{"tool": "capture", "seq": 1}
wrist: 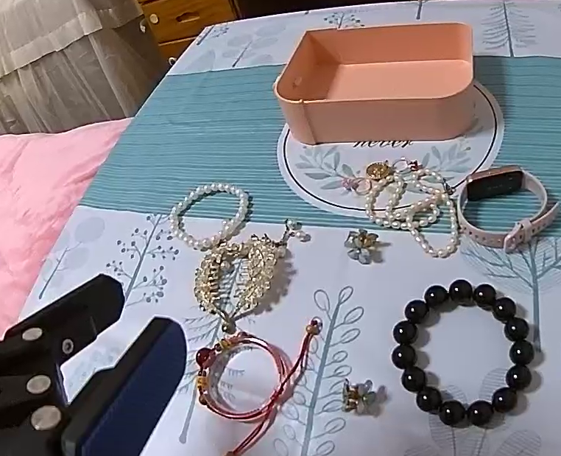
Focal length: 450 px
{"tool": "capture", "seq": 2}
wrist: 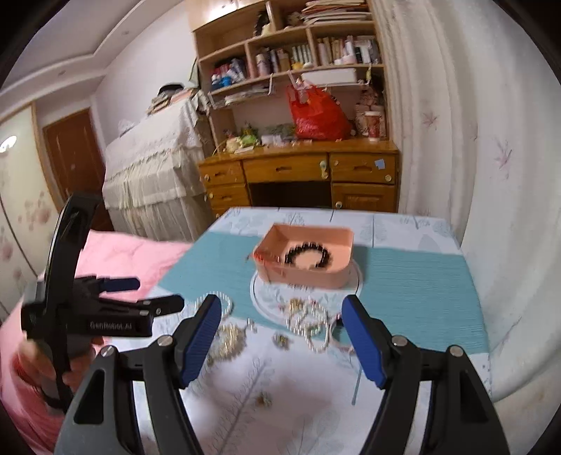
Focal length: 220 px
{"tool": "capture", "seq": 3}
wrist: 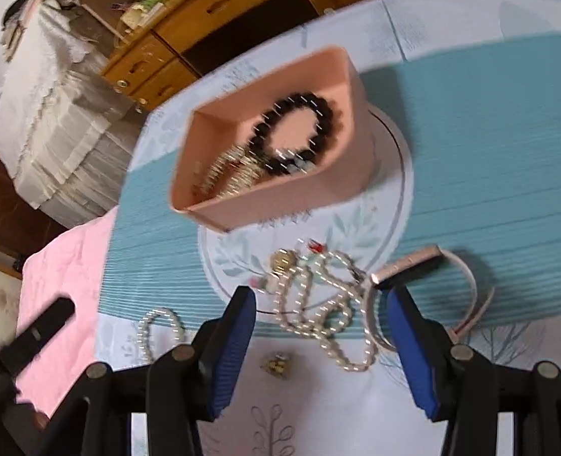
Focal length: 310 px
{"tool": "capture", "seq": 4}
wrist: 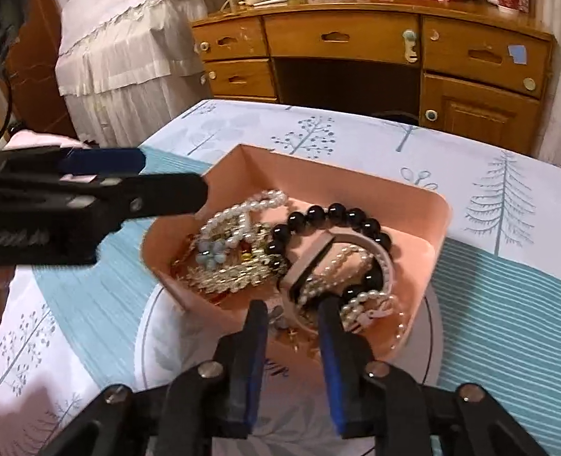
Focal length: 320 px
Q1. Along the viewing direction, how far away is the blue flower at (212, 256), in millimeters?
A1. 209 millimeters

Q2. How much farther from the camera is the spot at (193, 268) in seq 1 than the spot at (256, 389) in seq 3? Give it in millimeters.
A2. 157 millimeters

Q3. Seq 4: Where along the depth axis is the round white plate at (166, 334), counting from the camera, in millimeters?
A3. 201 millimeters

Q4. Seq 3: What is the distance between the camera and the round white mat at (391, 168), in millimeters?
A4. 206 millimeters

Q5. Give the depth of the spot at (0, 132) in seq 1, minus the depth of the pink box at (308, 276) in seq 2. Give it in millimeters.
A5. 1471 millimeters

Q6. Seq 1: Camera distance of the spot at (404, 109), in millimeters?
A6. 343 millimeters

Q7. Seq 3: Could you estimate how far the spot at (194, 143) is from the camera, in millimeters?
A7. 301 millimeters

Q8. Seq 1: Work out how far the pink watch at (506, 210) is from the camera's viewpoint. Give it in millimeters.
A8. 295 millimeters

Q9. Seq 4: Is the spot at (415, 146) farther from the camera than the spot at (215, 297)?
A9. yes

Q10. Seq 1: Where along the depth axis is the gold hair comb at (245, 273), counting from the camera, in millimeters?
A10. 342 millimeters

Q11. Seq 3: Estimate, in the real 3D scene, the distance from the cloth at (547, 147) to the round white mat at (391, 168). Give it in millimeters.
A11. 116 millimeters

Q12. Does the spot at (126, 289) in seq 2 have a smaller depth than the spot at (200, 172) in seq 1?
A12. yes

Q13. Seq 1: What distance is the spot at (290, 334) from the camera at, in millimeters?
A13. 297 millimeters

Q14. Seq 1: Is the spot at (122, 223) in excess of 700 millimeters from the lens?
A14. no

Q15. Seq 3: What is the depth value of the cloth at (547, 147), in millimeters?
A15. 141 millimeters

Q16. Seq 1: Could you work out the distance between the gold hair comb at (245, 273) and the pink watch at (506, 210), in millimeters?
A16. 199 millimeters

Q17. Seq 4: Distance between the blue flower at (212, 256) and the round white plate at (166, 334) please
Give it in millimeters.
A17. 66 millimeters

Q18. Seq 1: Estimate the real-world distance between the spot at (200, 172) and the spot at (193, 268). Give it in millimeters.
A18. 112 millimeters

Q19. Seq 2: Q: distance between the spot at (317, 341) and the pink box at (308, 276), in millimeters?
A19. 110 millimeters

